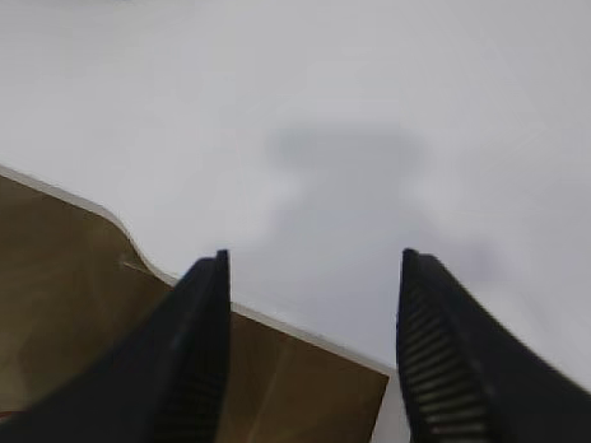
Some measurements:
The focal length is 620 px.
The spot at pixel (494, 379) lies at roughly 79 millimetres from the camera.
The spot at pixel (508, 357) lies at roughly 84 millimetres from the camera.
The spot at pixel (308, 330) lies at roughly 374 millimetres from the camera.
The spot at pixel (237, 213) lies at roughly 403 millimetres from the camera.
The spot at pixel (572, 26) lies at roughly 510 millimetres from the camera.
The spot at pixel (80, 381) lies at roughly 80 millimetres from the camera.
